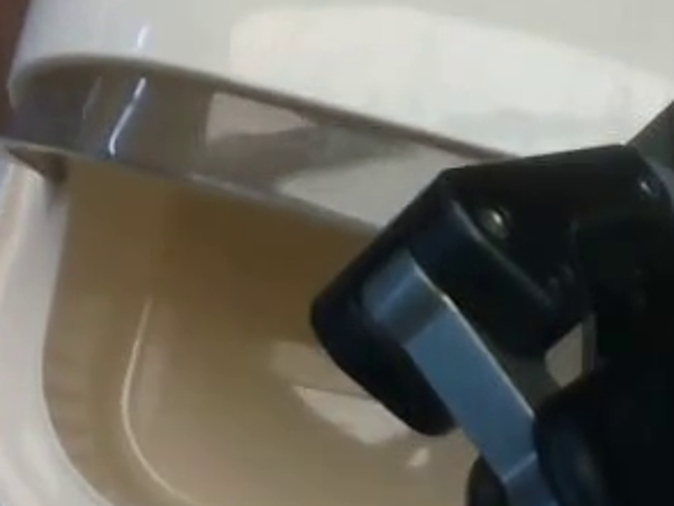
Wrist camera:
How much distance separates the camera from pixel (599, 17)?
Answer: Depth: 30.9cm.
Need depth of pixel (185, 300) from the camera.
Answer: Maybe 55.1cm.
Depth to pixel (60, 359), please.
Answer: Depth: 45.0cm.
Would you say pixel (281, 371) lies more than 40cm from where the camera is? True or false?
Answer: true
